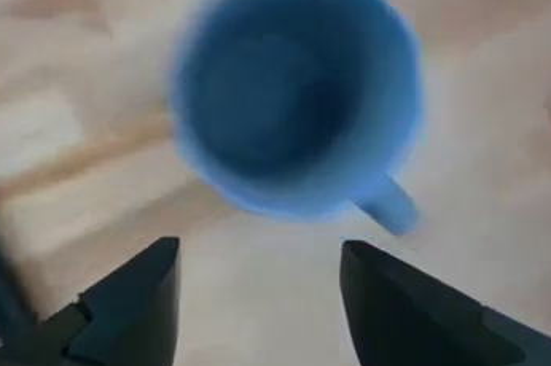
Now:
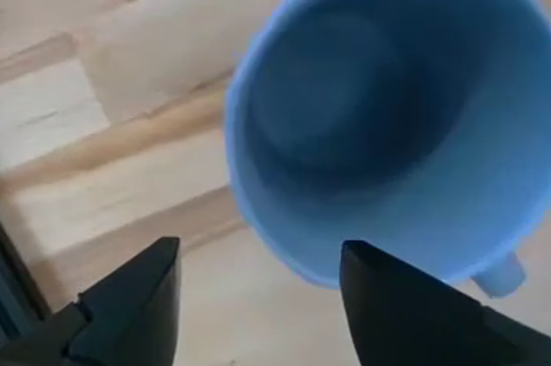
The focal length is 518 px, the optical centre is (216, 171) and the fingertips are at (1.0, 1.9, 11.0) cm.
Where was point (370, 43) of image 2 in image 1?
[290, 54]
